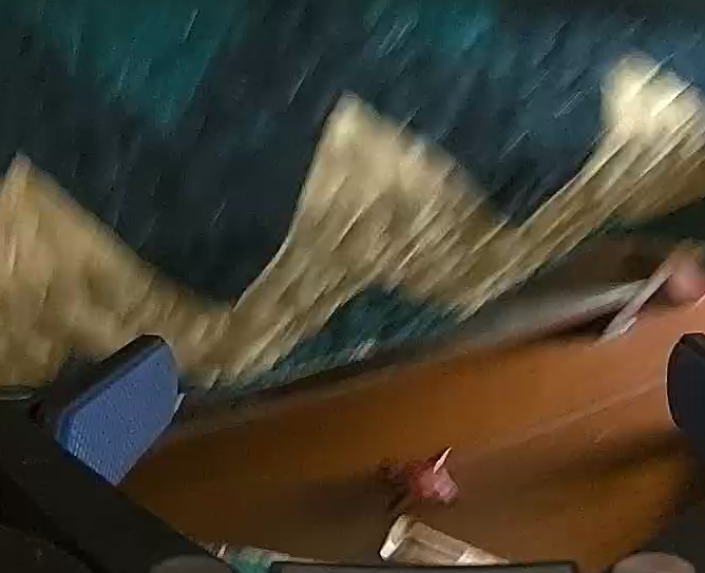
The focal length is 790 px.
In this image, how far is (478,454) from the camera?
68.2cm

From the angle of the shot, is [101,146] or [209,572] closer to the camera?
[209,572]

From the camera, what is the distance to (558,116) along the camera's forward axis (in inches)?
14.23

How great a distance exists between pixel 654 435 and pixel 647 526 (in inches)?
3.52

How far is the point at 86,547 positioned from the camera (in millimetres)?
67

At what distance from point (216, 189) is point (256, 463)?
0.393 meters

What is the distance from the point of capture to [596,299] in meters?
0.637

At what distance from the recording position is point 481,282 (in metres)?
0.440

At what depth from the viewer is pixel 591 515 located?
25.97 inches

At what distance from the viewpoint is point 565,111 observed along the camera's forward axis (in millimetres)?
363

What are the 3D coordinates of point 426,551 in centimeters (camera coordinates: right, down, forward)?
(5.8, 22.6, 64.0)

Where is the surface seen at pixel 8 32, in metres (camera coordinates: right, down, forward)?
(-0.176, -0.121, 0.356)

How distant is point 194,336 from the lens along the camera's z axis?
0.374 metres

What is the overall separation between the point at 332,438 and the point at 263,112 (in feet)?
1.300

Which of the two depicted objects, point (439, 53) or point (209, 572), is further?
point (439, 53)

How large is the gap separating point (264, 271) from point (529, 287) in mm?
335

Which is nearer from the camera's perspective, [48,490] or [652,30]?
[48,490]

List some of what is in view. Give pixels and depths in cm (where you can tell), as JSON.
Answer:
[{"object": "red wrapper", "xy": [422, 481], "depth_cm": 64.2}, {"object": "clear scrap", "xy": [433, 545]}]
